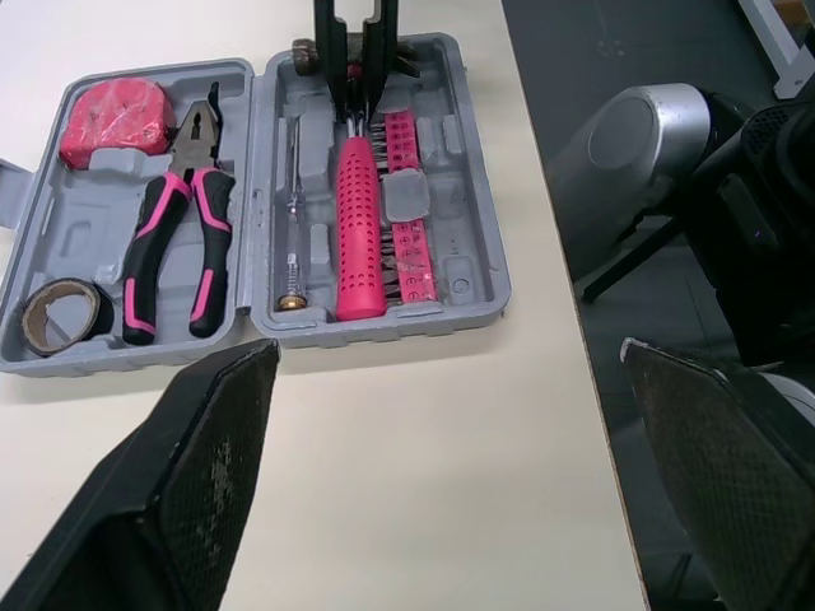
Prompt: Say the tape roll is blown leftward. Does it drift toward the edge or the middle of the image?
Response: The edge.

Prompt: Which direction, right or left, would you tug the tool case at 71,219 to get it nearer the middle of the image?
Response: Right.

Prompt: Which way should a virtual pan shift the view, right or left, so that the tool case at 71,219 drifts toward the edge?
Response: Right.

